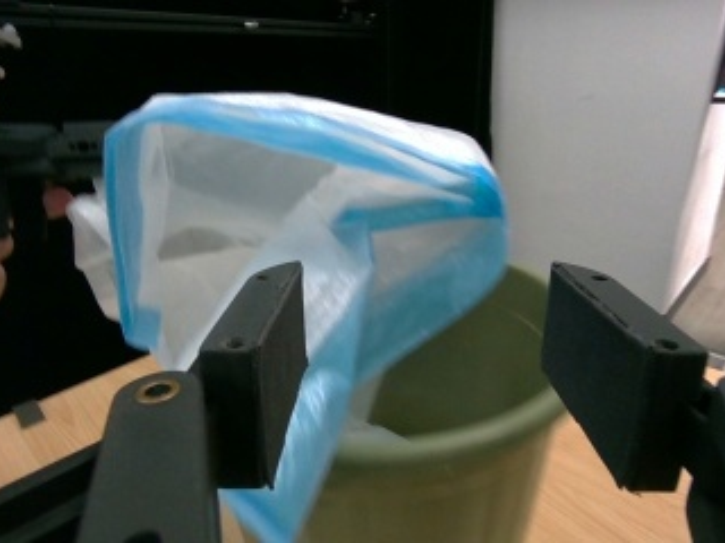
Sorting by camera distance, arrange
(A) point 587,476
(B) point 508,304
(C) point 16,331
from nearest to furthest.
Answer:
(B) point 508,304 → (A) point 587,476 → (C) point 16,331

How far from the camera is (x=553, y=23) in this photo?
5.482 feet

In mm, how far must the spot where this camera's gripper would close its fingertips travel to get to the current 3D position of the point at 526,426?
98

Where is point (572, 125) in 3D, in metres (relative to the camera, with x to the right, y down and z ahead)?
(0.760, -0.529, 1.747)

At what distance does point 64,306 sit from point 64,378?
20.7 cm

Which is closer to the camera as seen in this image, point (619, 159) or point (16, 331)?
point (16, 331)

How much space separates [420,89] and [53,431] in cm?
147.4

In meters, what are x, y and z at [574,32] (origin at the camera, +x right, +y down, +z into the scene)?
(0.723, -0.815, 1.639)

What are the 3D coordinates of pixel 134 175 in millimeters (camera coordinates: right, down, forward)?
(-80, -34, 177)

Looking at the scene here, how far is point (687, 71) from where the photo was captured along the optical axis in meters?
1.478

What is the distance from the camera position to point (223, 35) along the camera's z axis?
4.230 ft

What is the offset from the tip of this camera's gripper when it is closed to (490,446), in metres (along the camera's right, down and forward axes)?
(0.033, 0.057, 0.063)

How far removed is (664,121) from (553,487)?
5.192 ft

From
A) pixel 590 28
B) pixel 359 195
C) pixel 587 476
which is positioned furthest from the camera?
pixel 590 28

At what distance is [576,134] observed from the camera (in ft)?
5.725

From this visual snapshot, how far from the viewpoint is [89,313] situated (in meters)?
1.348

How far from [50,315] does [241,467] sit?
1.440m

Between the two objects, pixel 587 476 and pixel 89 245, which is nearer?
pixel 89 245

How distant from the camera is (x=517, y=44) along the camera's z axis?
1771 millimetres

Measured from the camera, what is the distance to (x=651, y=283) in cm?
174.9

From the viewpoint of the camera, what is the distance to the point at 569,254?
1.909 m

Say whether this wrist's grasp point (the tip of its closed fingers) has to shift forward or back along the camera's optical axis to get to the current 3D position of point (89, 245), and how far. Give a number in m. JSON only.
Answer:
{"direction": "forward", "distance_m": 0.125}

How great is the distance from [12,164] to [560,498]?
16.25 inches

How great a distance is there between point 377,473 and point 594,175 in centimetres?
183.7

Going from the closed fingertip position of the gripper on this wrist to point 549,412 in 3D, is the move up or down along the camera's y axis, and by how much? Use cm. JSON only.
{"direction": "down", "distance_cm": 4.8}

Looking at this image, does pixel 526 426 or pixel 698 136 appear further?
pixel 698 136

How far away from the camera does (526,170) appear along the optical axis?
1908 millimetres
